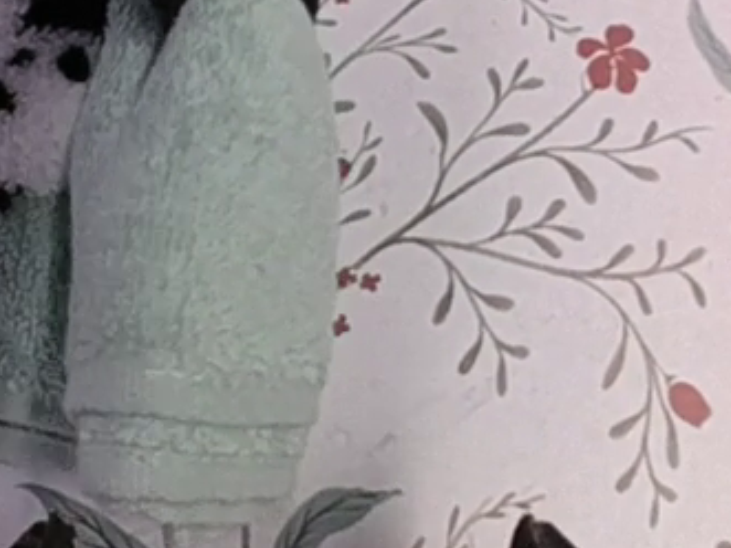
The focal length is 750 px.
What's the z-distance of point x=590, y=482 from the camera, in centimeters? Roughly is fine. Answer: 14 cm
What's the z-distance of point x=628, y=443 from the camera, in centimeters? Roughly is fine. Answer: 14 cm
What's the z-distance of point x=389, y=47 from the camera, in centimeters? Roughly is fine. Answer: 16 cm
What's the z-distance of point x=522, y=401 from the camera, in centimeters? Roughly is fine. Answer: 14 cm
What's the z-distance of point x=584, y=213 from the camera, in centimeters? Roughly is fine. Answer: 15 cm
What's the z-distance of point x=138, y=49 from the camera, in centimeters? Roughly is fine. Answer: 13 cm
